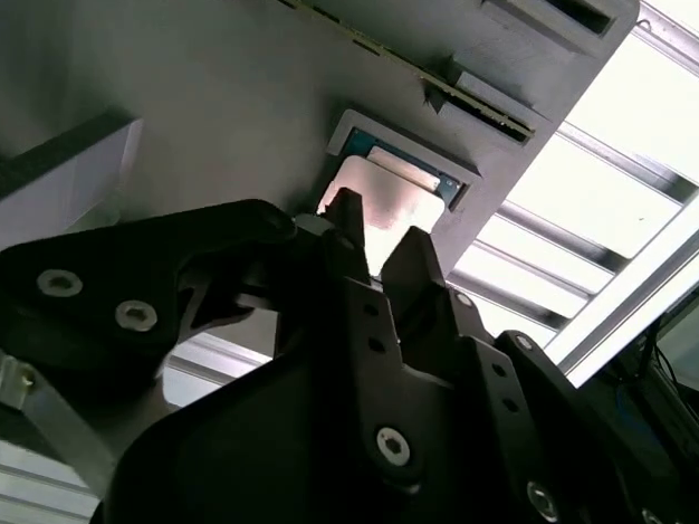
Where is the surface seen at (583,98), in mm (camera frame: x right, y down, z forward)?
(88, -61, 165)

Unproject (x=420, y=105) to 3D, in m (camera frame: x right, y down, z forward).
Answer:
(0.026, -0.057, 0.162)

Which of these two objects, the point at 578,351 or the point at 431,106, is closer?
the point at 431,106

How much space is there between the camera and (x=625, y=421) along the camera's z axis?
59.73 inches

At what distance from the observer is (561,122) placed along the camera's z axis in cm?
16.4

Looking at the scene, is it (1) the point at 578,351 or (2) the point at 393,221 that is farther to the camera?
(1) the point at 578,351

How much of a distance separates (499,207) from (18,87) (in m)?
0.20

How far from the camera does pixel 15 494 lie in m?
0.32

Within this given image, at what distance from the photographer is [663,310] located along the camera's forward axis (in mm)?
217

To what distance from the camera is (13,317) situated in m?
0.06

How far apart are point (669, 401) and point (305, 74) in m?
1.13

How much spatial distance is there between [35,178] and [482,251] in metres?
0.17

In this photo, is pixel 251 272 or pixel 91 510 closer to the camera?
pixel 251 272

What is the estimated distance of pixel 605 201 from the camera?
18.8 centimetres

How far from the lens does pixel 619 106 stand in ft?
0.55

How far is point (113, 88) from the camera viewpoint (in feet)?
0.53

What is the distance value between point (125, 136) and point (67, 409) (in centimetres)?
13.2

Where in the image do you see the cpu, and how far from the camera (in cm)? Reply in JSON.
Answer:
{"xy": [375, 199], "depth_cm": 16.6}
